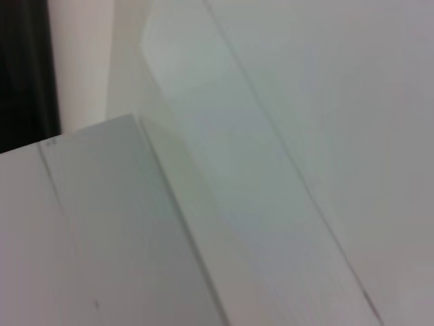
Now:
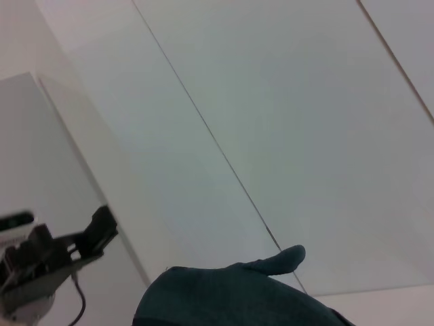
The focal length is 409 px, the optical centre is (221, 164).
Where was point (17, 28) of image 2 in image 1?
[124, 75]
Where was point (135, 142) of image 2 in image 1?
[226, 187]
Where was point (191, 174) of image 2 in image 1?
[282, 225]
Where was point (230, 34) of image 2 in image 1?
[333, 87]
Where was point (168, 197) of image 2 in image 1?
[256, 245]
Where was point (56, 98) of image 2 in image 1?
[154, 138]
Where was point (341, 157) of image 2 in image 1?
out of view
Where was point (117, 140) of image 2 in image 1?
[208, 184]
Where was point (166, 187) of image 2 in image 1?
[255, 234]
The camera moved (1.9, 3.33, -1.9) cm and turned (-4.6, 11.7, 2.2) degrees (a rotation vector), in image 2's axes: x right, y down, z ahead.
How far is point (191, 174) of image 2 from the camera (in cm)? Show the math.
Match in image 1: (282, 225)
Lens distortion: small
Corrected for the turn = (282, 225) rotated by (4.6, -11.7, -2.2) degrees = (199, 190)
Disparity in y = 190 - 174 = 16 px
Pixels from centre = 190 - 164 = 26 px
Depth = (focal length * move down - pixels from centre * move ahead) / disparity = (409 * 3.33 - 26 * (-1.9)) / 16 = (1361.97 - (-49.4)) / 16 = 1411.37 / 16 = 88.2 cm
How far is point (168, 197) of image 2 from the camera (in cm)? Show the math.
Match in image 1: (256, 245)
Lens distortion: small
Corrected for the turn = (256, 245) rotated by (4.6, -11.7, -2.2) degrees = (175, 212)
Disparity in y = 212 - 197 = 15 px
Pixels from centre = 212 - 164 = 48 px
Depth = (focal length * move down - pixels from centre * move ahead) / disparity = (409 * 3.33 - 48 * (-1.9)) / 15 = (1361.97 - (-91.2)) / 15 = 1453.17 / 15 = 96.9 cm
